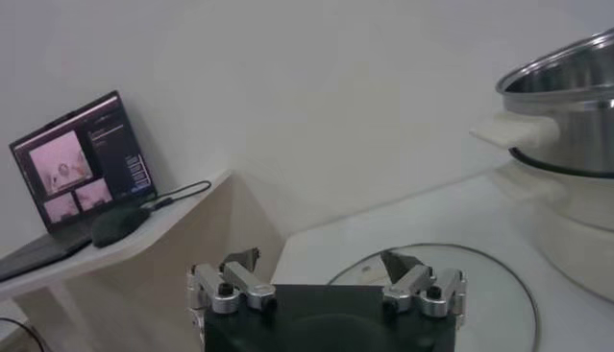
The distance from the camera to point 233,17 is 63.3 cm.
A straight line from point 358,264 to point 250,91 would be 41.1 cm long.
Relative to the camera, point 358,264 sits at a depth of 52.0 cm.
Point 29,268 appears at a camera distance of 51.8 cm.
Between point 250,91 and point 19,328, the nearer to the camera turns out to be point 250,91.
